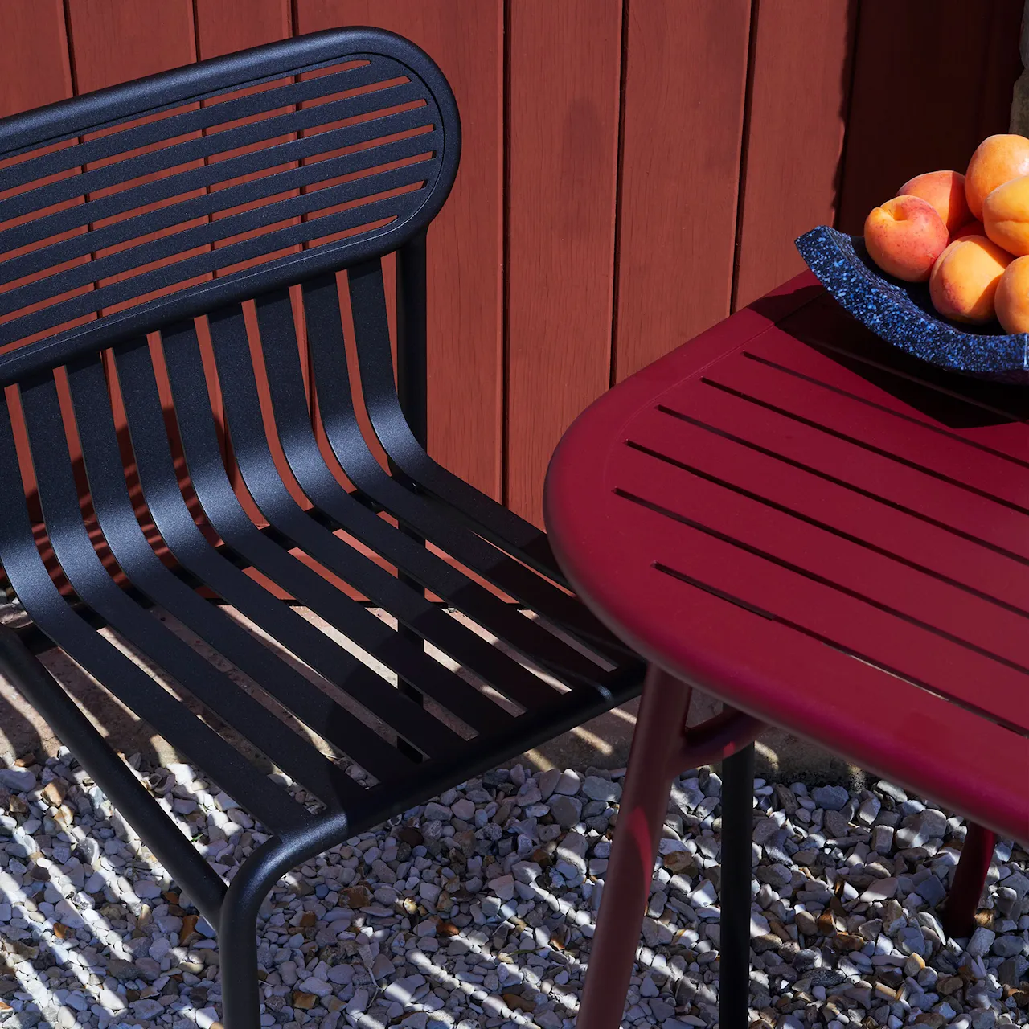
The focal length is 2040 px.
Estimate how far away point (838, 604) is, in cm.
121.0
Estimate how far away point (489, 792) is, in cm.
210.0
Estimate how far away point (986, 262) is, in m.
1.361
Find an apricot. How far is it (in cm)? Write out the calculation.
Position in the image: (906, 237)
Edges: (890, 199), (923, 281)
Size in pixels = sqrt((923 - 890)**2 + (281 - 199)**2) = 88 px
Physical size ~ 6.0 cm
Distance = focal length * physical size / size in pixels = 2040 * 6.0 / 88 = 139.1 cm
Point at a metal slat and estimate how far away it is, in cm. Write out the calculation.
Position in the image: (144, 624)
Edges: (21, 389), (330, 805)
Size in pixels = sqrt((330 - 21)**2 + (805 - 389)**2) = 518 px
Physical size ~ 39.9 cm
Distance = focal length * physical size / size in pixels = 2040 * 39.9 / 518 = 157.1 cm
